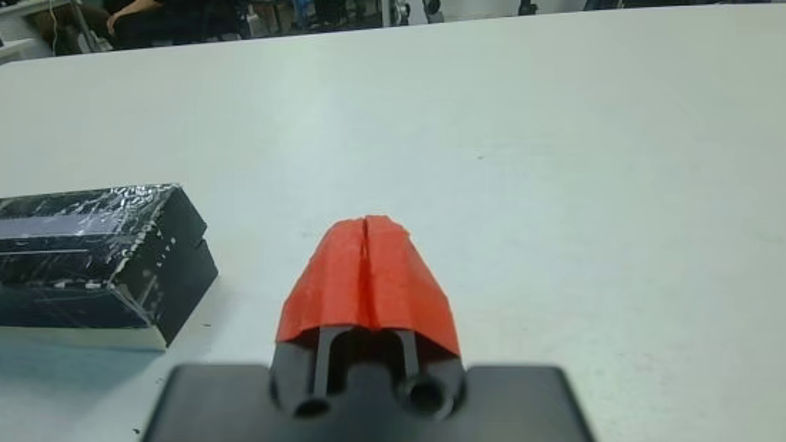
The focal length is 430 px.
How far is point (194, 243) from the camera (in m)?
0.182
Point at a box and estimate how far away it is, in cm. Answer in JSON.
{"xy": [63, 271], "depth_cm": 14.8}
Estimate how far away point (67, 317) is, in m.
0.160
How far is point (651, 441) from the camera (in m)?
0.118
